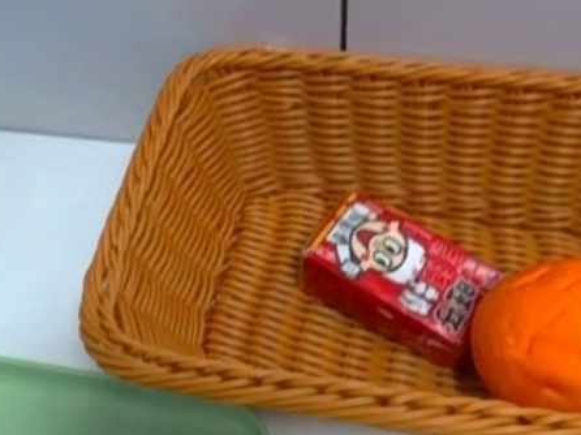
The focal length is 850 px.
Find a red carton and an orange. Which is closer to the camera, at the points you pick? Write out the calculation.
Red carton: at (390, 274), depth: about 40.6 cm
Orange: at (563, 345), depth: about 33.3 cm
Depths: 33.3 < 40.6
Closer to the camera: orange
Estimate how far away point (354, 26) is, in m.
0.425
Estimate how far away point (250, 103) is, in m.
0.454
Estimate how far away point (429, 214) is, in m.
0.466
